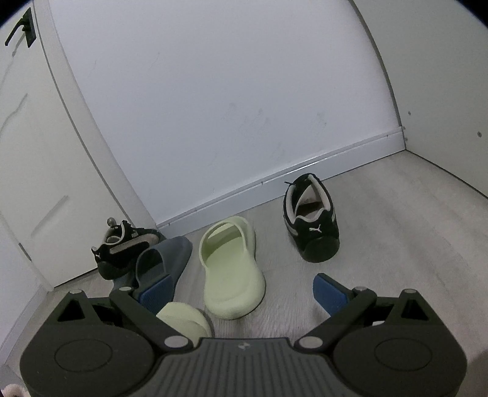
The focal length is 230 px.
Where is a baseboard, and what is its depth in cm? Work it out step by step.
Pixel: (326, 165)
Endpoints: (277, 172), (284, 191)
Apparent size = √((284 - 277)² + (191 - 172)²) = 20 px
True size ≈ 5.0 cm
Depth = focal length · true size / apparent size = 230 · 5.0 / 20 = 57.5 cm
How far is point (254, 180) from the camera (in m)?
0.569
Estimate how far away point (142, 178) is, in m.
0.569
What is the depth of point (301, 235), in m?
0.320
